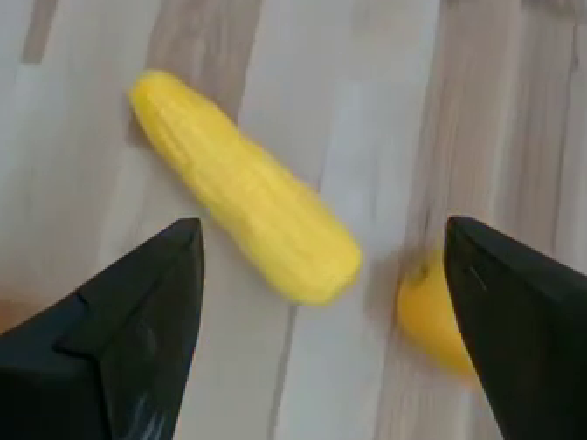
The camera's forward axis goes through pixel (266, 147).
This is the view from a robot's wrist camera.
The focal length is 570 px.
Roughly where is the yellow corn cob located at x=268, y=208 relative to the camera, in meters? Use x right, y down, z forward for the axes and give x, y, z.

(-0.002, 0.023, 0.220)

